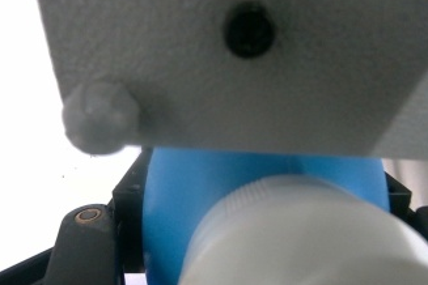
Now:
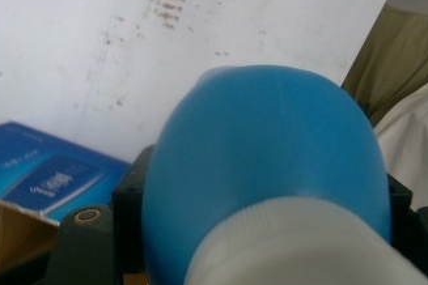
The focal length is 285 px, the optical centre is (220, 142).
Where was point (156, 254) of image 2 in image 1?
on the gripper
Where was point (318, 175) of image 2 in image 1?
moved
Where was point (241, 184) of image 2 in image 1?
moved
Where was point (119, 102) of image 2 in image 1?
hidden
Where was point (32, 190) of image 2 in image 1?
out of view
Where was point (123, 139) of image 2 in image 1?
hidden
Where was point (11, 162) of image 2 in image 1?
out of view
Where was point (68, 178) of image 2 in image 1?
out of view
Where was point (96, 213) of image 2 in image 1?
on the gripper
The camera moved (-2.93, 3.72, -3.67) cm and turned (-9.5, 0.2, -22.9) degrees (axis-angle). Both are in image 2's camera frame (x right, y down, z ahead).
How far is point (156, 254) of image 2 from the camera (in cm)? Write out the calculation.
Match in image 1: it moves with the camera, so can't triangulate
Depth ≈ 8.1 cm
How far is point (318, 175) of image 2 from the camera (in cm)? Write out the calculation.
Match in image 1: it moved, so can't triangulate
Depth ≈ 7.4 cm
